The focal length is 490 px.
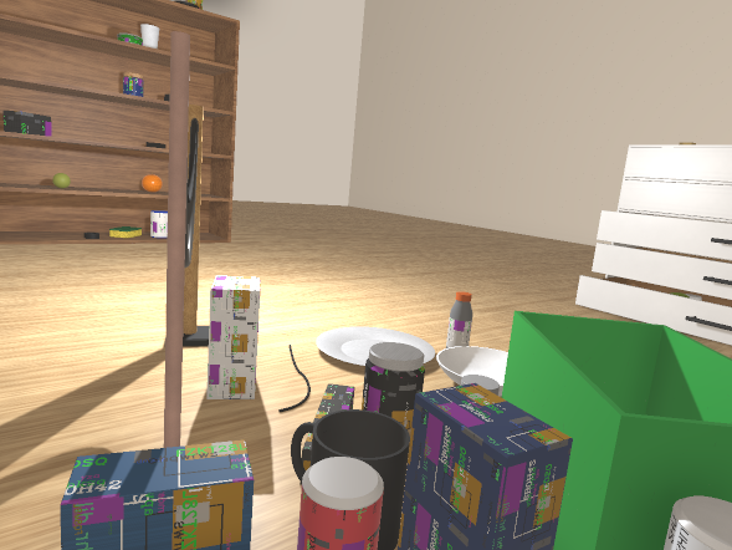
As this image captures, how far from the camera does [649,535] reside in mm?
379

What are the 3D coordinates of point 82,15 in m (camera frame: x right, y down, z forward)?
(-1.083, -0.990, 1.848)

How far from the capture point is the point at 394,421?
0.471 metres

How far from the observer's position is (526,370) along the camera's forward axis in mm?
586

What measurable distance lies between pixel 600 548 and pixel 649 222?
124.0cm

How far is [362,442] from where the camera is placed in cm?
49.1

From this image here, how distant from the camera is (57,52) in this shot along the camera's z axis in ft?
5.988

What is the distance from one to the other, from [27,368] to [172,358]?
15.97 inches

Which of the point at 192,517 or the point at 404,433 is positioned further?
the point at 404,433

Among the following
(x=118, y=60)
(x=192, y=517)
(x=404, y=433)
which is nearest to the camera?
(x=192, y=517)

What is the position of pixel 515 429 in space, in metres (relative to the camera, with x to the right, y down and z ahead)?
(0.101, 0.105, 0.334)

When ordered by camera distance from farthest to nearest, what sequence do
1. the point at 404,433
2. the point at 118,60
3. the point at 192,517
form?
the point at 118,60, the point at 404,433, the point at 192,517

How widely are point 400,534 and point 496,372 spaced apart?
0.522 metres

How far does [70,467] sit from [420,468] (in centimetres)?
38.4

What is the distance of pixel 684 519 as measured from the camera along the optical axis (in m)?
0.329

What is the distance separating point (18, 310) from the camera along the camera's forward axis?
0.996 metres

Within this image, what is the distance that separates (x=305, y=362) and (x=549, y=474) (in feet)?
1.911

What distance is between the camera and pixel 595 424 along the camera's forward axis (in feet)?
1.312

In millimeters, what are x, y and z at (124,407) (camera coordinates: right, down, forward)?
(-320, 176, 648)

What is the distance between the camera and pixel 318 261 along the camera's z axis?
1883mm

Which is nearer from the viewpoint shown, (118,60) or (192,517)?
(192,517)

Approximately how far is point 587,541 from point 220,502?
0.298 metres
